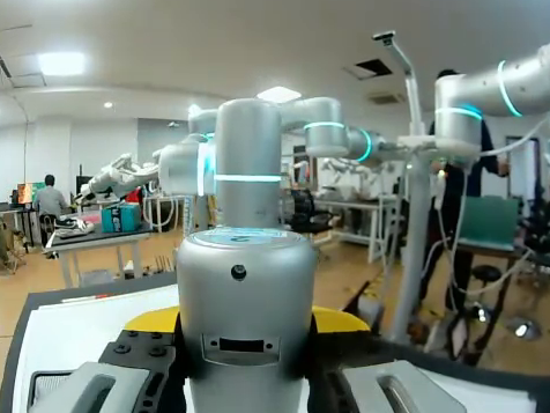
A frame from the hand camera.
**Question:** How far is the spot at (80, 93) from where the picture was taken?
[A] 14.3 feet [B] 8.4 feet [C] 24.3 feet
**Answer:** [B]

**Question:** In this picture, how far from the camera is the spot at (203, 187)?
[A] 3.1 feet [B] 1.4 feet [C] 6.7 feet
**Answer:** [B]

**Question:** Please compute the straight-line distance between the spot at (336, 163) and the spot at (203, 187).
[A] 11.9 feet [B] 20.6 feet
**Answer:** [A]

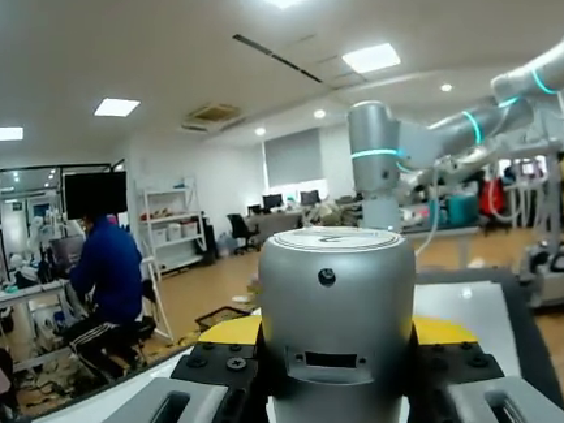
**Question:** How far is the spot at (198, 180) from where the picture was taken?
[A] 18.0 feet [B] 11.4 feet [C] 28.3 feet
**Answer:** [A]

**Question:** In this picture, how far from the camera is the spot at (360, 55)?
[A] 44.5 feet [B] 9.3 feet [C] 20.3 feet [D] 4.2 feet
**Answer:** [B]

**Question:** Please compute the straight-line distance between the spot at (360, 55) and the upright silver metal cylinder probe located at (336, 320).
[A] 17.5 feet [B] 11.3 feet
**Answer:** [B]

